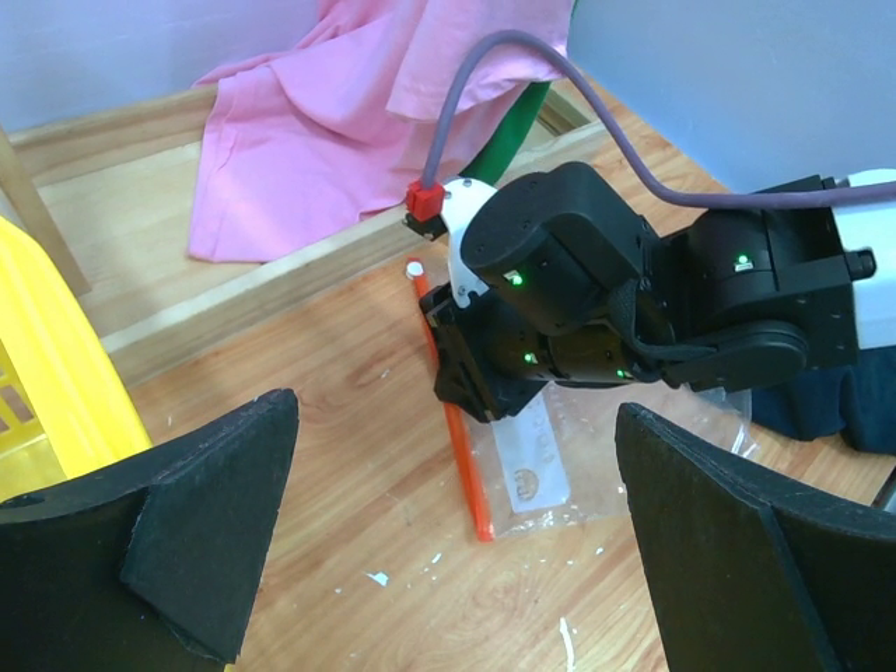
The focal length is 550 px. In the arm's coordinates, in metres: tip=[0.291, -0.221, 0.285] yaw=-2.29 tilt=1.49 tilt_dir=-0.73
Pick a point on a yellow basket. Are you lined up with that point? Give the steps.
Yellow basket: pixel (70, 420)
Where the gripper would land if lowered straight down: (384, 594)
Offset right in the picture: about -0.109 m
Offset up in the picture: about -0.002 m
Picture right, in the arm's axes = (cos(yaw), sin(yaw)) = (cos(-2.29), sin(-2.29)) = (-0.659, -0.752)
Picture up, in the arm's axes = (-sin(yaw), cos(yaw)) = (0.752, -0.659)
Move = offset right * picture right + offset up * picture up = -0.109 * (-0.659, -0.752) + (-0.002) * (0.752, -0.659) = (0.070, 0.083) m
New position = tip + move = (0.291, -0.221) + (0.070, 0.083) = (0.361, -0.138) m
Length of the move = sqrt(0.070^2 + 0.083^2) = 0.109 m
Lined up (within 0.02 m)? 0.109 >= 0.02, so no
